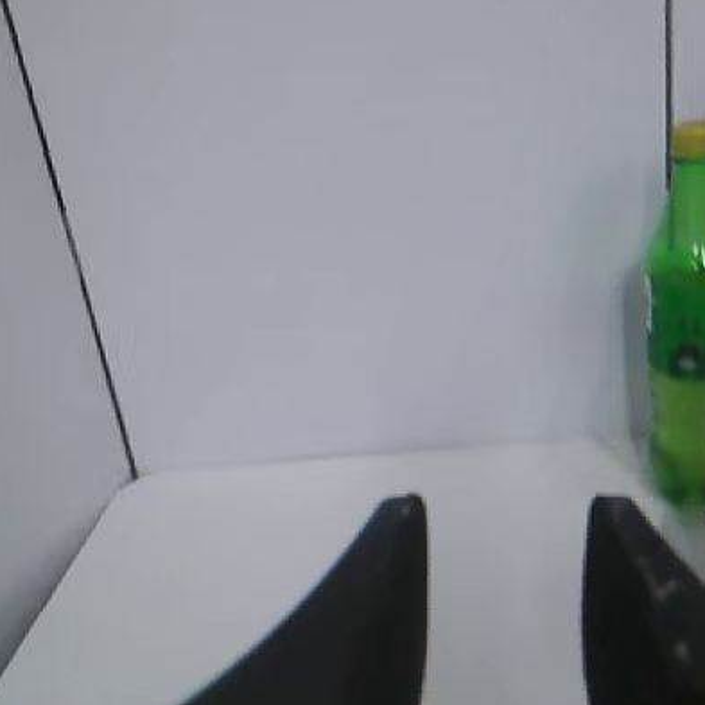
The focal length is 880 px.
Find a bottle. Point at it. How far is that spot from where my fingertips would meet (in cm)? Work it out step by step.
Where the fingertips would meet: pixel (501, 584), depth ≈ 12.0 cm
Bottle: pixel (698, 268), depth ≈ 51.0 cm
Forward = object depth − fingertip depth = 51.0 − 12.0 = 39.0 cm
Right of the fingertips ≈ 12.3 cm
Down from the fingertips ≈ -6.8 cm
Total distance = √(forward² + right² + down²) = √(39.0² + 12.3² + (-6.8)²) = 41.5 cm
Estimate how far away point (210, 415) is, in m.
0.651
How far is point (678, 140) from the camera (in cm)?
51.1
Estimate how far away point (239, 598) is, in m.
0.519
